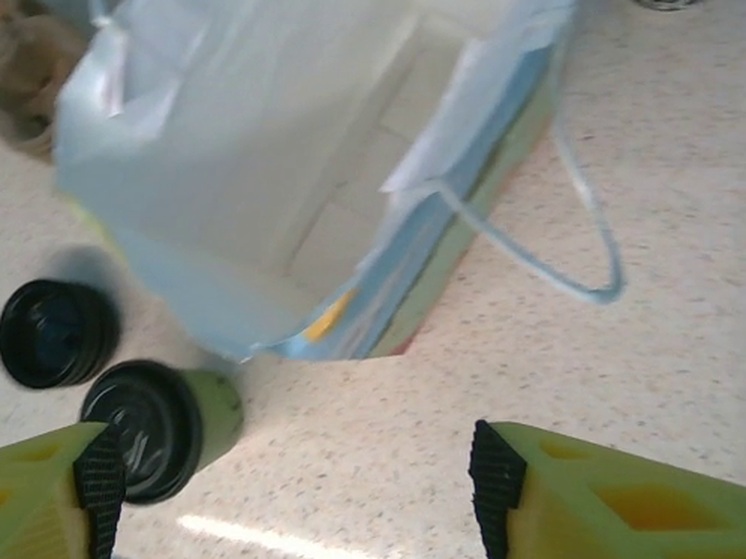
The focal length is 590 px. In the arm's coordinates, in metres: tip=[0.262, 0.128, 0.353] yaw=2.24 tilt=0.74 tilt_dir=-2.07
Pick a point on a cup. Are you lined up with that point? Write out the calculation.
Cup: pixel (176, 418)
Spot straight below the gripper: (461, 377)
Offset right in the picture ≈ -0.157 m
Offset up in the picture ≈ -0.020 m
Picture right, in the arm's axes = (cos(yaw), sin(yaw)) = (cos(2.24), sin(2.24)) = (-0.620, 0.784)
Picture up, in the arm's axes = (-sin(yaw), cos(yaw)) = (-0.784, -0.620)
Move = offset right × picture right + offset up × picture up = -0.157 × (-0.620, 0.784) + (-0.020) × (-0.784, -0.620) = (0.113, -0.111) m
Goal = tip + move = (0.262, 0.128) + (0.113, -0.111) = (0.375, 0.017) m
Length of the move = √(0.113² + (-0.111)²) = 0.158 m
Lined up (within 0.02 m)? 0.158 ≥ 0.02, so no
